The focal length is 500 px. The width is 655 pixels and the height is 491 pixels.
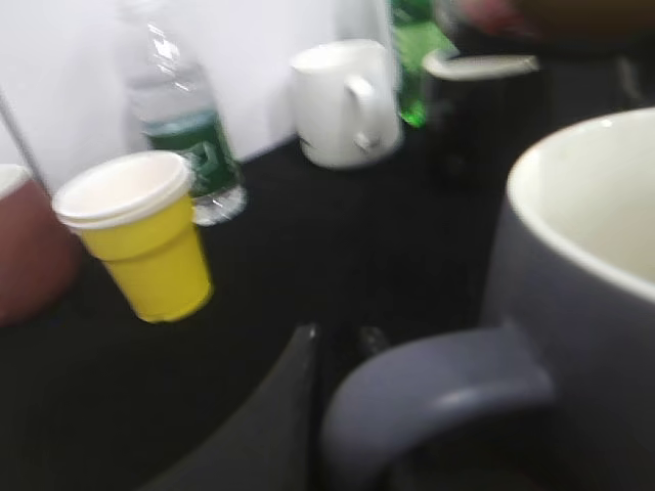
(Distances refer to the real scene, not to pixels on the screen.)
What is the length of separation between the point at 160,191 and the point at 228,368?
3.77 inches

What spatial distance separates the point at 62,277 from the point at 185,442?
6.61 inches

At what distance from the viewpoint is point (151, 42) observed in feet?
1.11

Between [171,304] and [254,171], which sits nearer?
[171,304]

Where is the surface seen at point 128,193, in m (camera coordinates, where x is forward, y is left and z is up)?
(0.293, 0.115, 0.020)

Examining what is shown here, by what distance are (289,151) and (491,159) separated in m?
0.20

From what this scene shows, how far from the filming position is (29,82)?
36.3cm

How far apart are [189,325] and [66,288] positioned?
107mm

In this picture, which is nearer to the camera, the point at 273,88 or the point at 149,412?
the point at 149,412

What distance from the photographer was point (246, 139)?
0.48 metres

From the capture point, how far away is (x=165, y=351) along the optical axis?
0.891 ft

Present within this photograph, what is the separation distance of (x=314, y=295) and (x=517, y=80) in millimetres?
180

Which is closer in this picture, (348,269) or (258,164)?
(348,269)

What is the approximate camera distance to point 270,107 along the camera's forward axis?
0.48 metres

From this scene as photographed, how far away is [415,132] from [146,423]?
0.33m

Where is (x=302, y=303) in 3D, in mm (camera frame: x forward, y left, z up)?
(283, 14, -42)

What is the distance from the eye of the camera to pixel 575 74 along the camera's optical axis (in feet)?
1.60

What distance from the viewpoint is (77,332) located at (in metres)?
0.30

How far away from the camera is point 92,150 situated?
404 millimetres

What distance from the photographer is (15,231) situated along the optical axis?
301 mm

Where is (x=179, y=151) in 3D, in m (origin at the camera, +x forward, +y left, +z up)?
(0.356, 0.104, 0.054)
